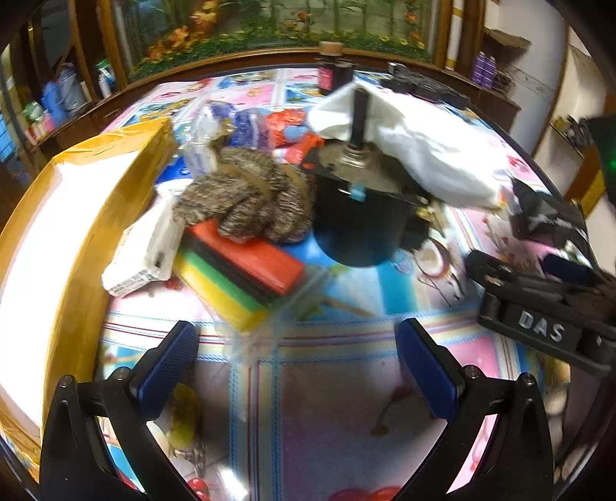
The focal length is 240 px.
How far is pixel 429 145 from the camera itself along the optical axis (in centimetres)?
6.5

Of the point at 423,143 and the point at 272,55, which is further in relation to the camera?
the point at 272,55

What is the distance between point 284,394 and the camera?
98 millimetres

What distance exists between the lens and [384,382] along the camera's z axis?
0.10 metres

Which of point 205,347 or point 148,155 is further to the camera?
point 148,155

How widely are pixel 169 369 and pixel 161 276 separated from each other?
4.5cm

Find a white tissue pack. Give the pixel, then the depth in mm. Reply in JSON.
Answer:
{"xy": [142, 251], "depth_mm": 95}

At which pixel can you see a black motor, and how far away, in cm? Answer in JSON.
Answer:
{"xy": [362, 227], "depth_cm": 11.7}

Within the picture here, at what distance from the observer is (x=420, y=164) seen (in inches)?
2.91

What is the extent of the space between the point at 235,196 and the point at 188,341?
0.230ft

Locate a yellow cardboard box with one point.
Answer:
[77, 215]

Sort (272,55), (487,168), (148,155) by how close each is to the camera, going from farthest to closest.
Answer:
(272,55) → (148,155) → (487,168)

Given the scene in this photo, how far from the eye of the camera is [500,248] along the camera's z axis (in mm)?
140

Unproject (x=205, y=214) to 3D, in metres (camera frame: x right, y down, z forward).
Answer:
(-0.036, -0.015, 0.088)

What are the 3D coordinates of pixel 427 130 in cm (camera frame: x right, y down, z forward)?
(4.5, -4.3, 6.5)

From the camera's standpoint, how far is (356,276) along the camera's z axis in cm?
13.3

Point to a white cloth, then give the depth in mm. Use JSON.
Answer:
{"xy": [419, 142], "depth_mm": 68}

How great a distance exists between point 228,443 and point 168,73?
56.41 inches

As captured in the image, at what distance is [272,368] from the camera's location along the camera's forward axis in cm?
10.5

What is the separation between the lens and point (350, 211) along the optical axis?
0.11m

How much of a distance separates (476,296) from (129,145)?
366mm
